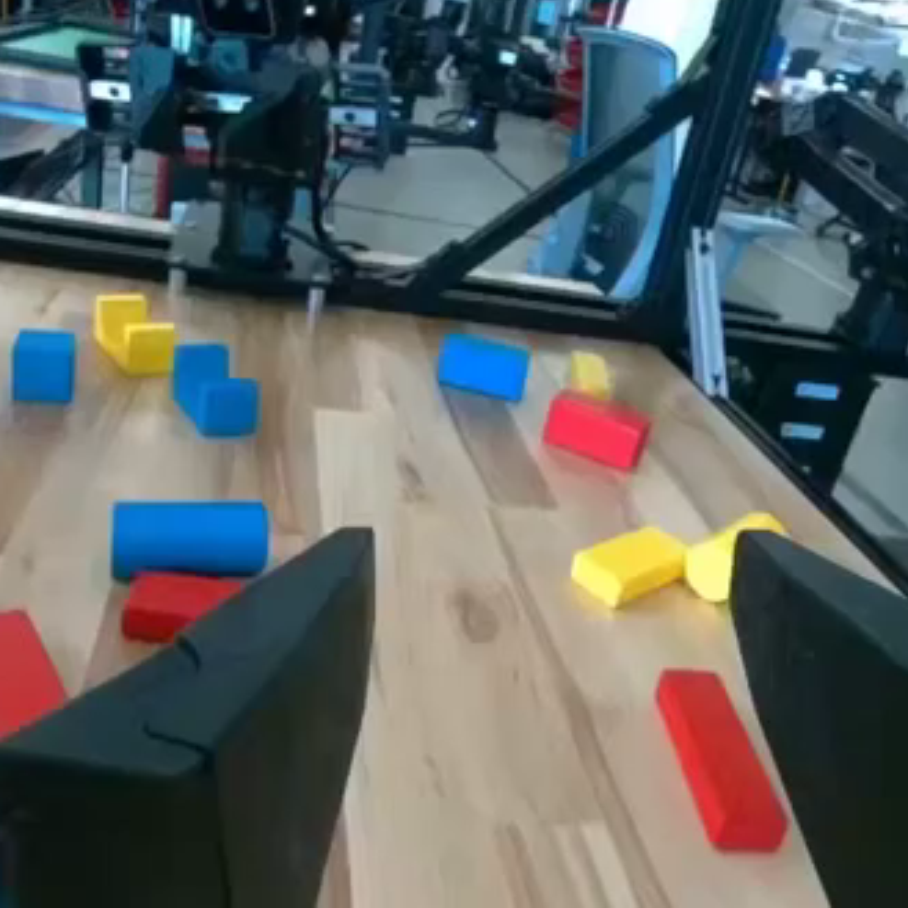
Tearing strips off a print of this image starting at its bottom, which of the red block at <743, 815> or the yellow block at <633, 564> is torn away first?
the red block
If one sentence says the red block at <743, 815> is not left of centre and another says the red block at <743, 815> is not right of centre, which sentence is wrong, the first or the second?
the second
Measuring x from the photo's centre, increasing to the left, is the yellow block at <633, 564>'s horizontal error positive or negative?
negative
